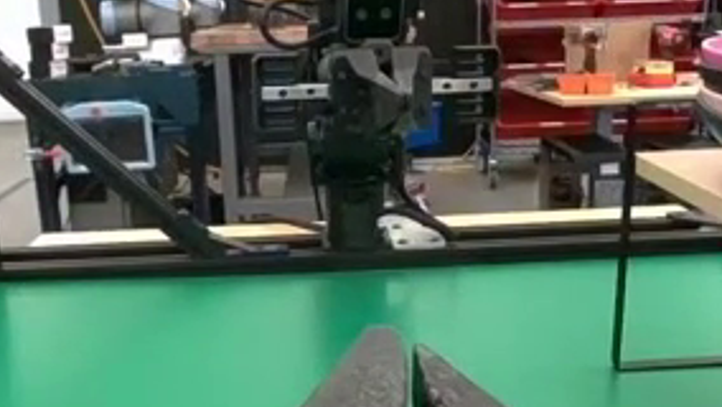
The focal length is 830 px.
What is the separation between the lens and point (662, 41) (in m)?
3.279

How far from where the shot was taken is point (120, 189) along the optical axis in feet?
2.377

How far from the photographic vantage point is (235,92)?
2759mm

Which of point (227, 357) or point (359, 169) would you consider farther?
point (359, 169)

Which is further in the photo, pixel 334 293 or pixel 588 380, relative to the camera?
pixel 334 293

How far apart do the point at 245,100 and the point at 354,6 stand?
7.304ft

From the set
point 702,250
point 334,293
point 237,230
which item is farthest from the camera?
point 237,230

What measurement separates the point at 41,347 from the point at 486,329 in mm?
326

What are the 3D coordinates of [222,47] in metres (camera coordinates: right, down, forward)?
(-0.455, -0.507, 2.666)

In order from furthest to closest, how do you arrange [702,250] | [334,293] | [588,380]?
[702,250] > [334,293] > [588,380]

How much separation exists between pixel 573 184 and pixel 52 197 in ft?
5.961

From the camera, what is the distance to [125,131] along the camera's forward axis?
2557 millimetres

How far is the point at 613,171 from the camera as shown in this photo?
9.348 ft

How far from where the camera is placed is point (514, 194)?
389.4 cm

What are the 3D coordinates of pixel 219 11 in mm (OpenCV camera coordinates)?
(-559, -753, 3220)

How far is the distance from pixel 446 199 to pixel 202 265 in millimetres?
3200

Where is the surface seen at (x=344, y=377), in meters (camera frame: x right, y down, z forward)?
(-0.002, 0.018, 0.087)

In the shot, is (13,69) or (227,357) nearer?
(227,357)

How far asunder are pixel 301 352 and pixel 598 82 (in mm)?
2761

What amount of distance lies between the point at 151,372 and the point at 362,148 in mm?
295

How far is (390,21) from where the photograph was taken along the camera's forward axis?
61.1cm

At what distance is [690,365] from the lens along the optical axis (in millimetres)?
543

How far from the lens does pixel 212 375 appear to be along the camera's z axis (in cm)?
54.4
